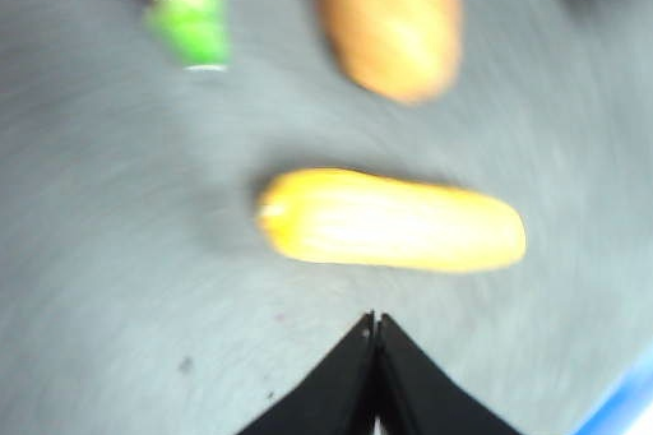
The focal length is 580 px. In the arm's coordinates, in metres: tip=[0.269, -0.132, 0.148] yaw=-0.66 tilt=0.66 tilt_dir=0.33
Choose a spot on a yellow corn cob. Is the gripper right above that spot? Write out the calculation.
Yellow corn cob: pixel (319, 214)
Spot straight below the gripper: (255, 328)
Gap right in the image ≈ 0.017 m
Gap up in the image ≈ 0.046 m
Image right, in the arm's axes = (cos(yaw), sin(yaw)) = (cos(-0.66), sin(-0.66)) = (0.790, -0.613)
Image up, in the arm's axes = (-sin(yaw), cos(yaw)) = (0.613, 0.790)
Move = gap right × image right + gap up × image up = 0.017 × (0.790, -0.613) + 0.046 × (0.613, 0.790) = (0.042, 0.026) m
New position = tip + move = (0.269, -0.132) + (0.042, 0.026) = (0.311, -0.106) m
Length of the move = √(0.042² + 0.026²) = 0.049 m
Lined up (within 0.02 m)? 0.049 ≥ 0.02, so no
